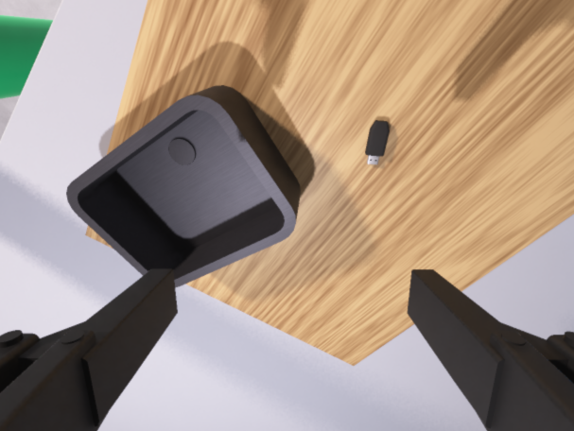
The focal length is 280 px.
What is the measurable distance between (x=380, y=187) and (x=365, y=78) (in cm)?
8.0

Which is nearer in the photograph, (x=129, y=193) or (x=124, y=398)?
(x=129, y=193)

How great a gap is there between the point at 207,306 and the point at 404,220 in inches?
8.88

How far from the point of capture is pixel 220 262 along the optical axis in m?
0.216

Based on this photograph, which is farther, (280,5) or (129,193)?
(129,193)

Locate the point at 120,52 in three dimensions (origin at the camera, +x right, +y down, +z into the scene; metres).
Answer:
(-0.111, -0.110, 0.189)

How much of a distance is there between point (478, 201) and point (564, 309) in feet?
0.514

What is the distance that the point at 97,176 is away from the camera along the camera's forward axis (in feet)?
0.619

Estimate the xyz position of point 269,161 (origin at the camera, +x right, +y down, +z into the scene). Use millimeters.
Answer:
(-11, -36, 185)

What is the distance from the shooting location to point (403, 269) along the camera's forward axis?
25.7cm

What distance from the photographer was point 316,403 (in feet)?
1.303

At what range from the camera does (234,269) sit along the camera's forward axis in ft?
0.921

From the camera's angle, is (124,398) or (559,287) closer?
(559,287)

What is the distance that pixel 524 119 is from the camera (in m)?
0.181

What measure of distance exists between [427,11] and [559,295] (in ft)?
0.884

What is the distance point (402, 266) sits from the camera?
10.02 inches

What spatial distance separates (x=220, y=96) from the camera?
0.165m
